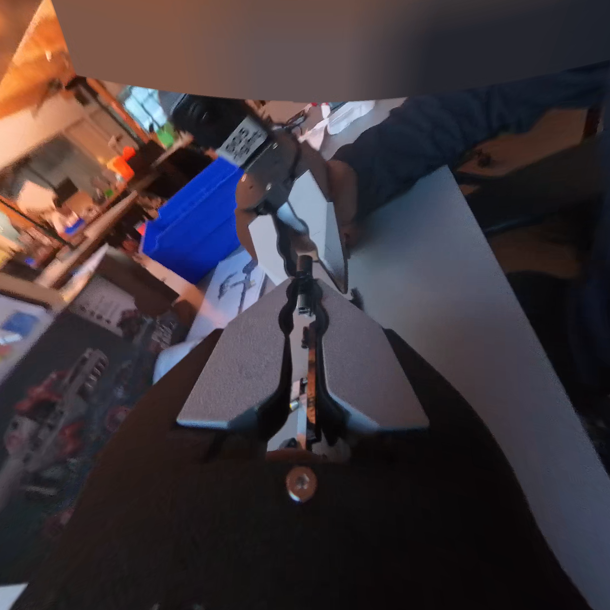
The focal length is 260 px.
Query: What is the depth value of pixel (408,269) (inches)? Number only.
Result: 9.7
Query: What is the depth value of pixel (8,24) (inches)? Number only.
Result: 114.0
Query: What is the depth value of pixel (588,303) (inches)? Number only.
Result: 7.7
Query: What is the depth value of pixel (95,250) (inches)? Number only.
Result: 63.1
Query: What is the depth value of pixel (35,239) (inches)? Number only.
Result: 166.3
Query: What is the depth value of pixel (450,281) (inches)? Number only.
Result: 8.5
